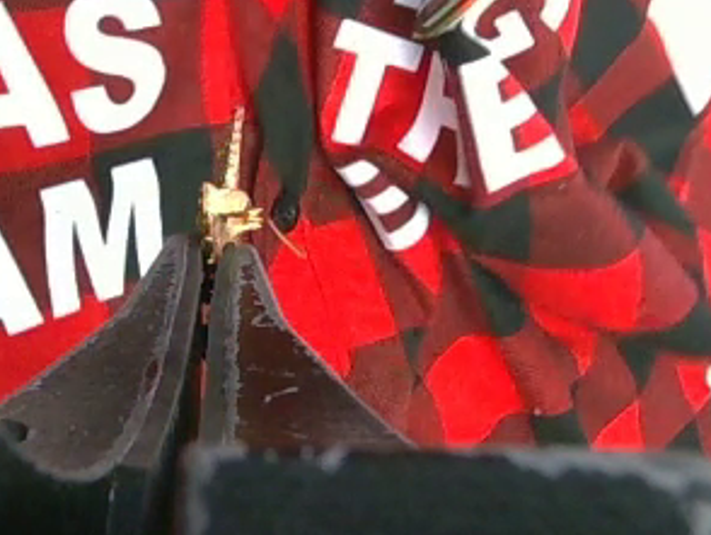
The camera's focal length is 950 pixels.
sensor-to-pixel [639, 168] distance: 0.381 m
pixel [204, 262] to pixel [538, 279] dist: 0.205 m
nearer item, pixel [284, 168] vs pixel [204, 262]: Pixel [204, 262]
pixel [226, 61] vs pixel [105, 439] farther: Pixel [226, 61]
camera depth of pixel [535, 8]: 0.270 m
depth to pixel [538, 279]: 0.321 m
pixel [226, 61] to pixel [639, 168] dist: 0.187 m
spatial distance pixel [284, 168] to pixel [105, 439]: 0.209 m
